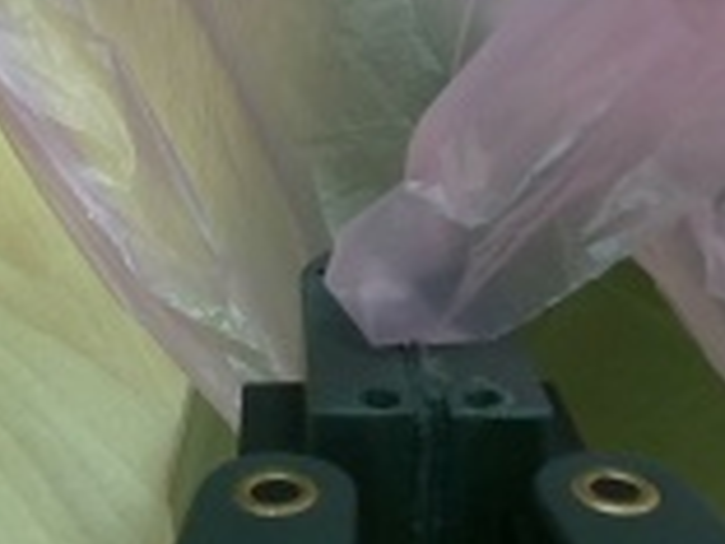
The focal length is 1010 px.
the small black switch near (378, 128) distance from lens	No small black switch in view
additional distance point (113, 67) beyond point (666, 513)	6 cm
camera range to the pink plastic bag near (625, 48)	8 cm
